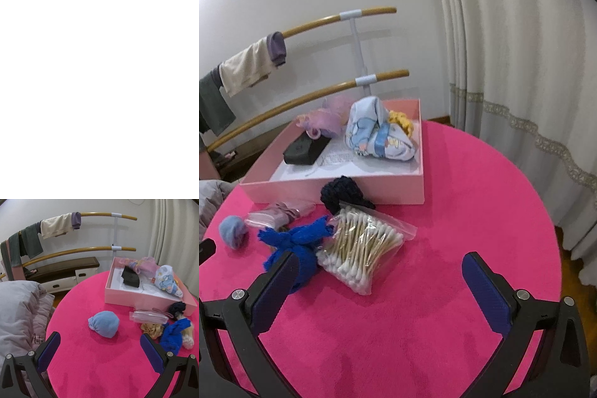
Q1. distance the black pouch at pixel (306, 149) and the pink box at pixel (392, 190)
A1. It comes to 18.8cm.

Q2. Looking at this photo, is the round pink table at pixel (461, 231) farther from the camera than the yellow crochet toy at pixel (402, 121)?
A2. no

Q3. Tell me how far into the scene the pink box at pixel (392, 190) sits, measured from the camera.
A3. Estimated at 21.8cm.

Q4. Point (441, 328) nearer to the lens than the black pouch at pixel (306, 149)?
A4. yes

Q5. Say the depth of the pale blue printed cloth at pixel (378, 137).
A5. Maybe 26.8cm.

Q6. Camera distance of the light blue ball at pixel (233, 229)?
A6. Depth: 19.1cm.

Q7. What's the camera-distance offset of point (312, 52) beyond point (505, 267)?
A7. Looks like 79.8cm.

